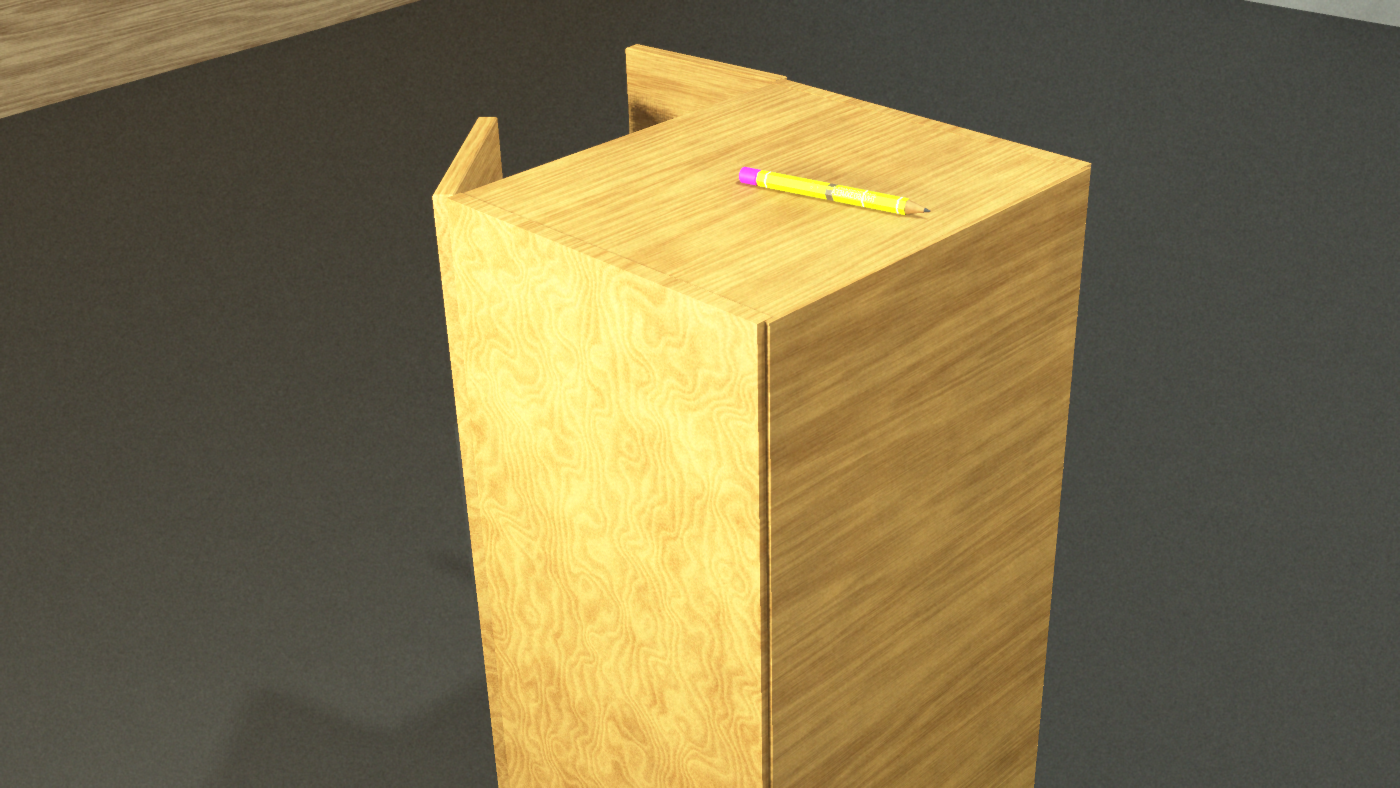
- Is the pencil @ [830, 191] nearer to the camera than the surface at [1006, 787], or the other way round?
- The pencil @ [830, 191].
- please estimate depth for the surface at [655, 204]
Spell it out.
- One hundred four centimetres.
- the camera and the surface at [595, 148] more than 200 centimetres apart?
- No.
